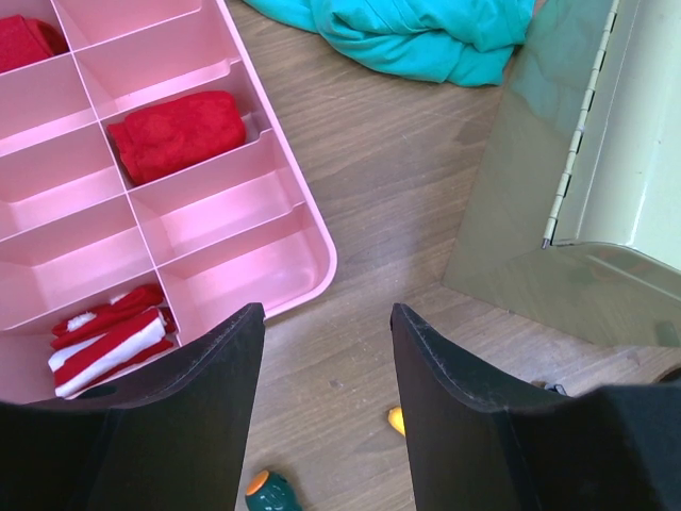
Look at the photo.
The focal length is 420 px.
[request] Which lateral direction in the image, right or left, should the green cloth at (460, 42) be shifted to align with the gripper? Format: JSON
[reply] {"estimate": "left"}
[request] Would the pink tray at (65, 199) need to be nudged right or left to be horizontally centred in the image? Format: JSON
[reply] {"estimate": "right"}
[request] Moving the green cloth at (460, 42) toward the pink tray at (65, 199): up or down, as seen in the picture? Format: JSON
[reply] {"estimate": "down"}
